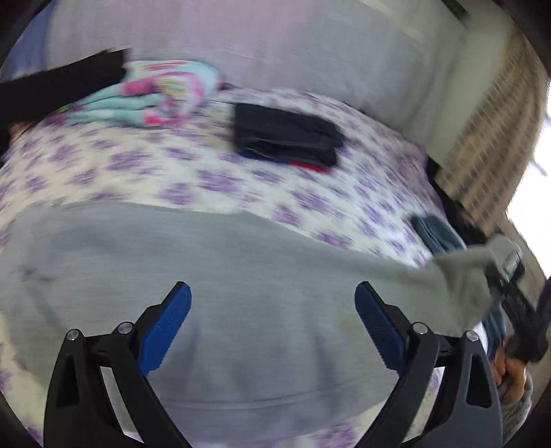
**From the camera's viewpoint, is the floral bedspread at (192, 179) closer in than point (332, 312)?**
Nope

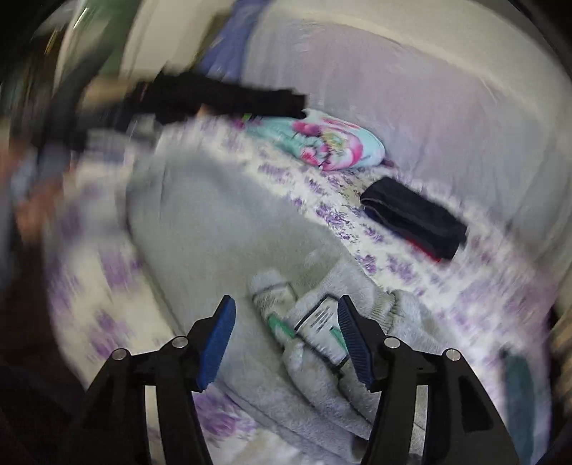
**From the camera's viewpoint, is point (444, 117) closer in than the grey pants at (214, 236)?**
Nope

